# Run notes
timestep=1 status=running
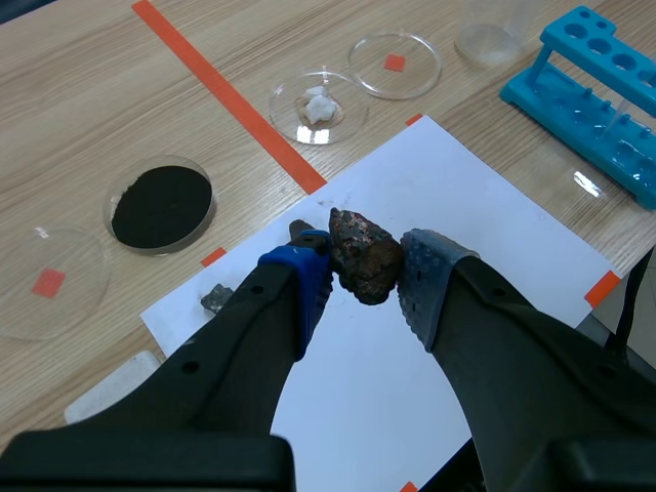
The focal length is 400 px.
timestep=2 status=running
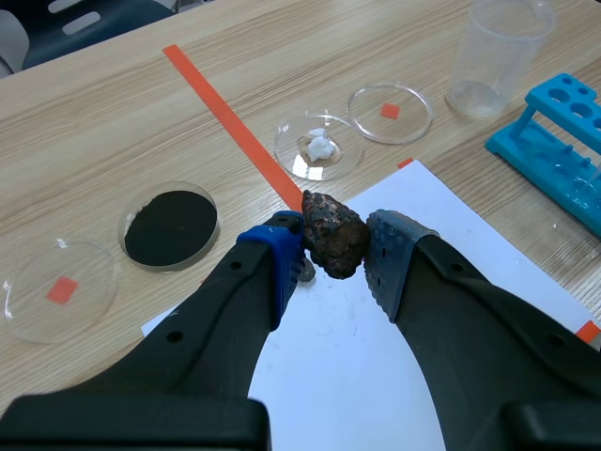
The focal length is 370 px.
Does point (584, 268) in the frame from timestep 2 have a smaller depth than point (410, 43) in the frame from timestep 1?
Yes
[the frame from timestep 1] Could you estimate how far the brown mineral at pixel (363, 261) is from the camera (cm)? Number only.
12.9
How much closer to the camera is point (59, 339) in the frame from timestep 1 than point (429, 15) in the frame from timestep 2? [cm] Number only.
22.4
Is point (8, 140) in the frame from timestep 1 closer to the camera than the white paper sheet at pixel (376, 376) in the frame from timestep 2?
No
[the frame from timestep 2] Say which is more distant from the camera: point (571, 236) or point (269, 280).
point (571, 236)
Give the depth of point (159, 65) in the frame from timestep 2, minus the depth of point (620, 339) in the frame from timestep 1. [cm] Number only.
16.0
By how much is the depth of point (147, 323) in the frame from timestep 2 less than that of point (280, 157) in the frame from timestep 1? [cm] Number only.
6.4
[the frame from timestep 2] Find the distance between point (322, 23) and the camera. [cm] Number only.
49.4
